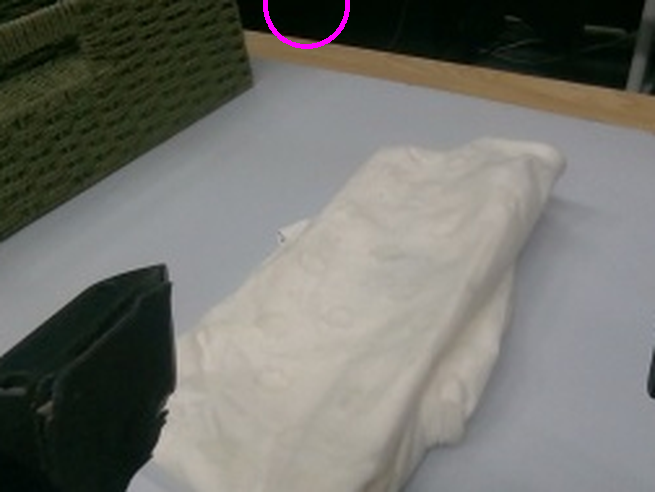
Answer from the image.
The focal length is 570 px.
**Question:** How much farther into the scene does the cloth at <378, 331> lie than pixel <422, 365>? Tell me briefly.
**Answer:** The range offset of the cloth at <378, 331> beyond pixel <422, 365> is 3.4 cm.

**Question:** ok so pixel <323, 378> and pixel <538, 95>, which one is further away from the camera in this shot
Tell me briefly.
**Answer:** Measured from the camera, the farther of pixel <323, 378> and pixel <538, 95> is pixel <538, 95>.

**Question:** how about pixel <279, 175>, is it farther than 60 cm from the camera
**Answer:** no

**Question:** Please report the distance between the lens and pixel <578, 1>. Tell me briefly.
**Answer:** Looking through the camera, pixel <578, 1> is about 157.8 cm away.

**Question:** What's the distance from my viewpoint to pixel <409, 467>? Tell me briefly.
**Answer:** Pixel <409, 467> lies at roughly 21.7 cm from the camera.

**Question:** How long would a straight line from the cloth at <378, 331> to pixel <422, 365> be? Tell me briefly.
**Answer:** The cloth at <378, 331> and pixel <422, 365> sit about 3.8 cm from each other.

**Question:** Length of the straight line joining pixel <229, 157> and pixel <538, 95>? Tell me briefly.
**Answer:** A string stretched from pixel <229, 157> to pixel <538, 95> would measure 27.5 cm.

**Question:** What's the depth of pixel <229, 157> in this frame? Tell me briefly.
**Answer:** Measured from the camera, pixel <229, 157> is 43.9 cm away.

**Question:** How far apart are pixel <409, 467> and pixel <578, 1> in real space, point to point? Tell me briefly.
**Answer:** From pixel <409, 467> to pixel <578, 1> it is 170.7 cm.

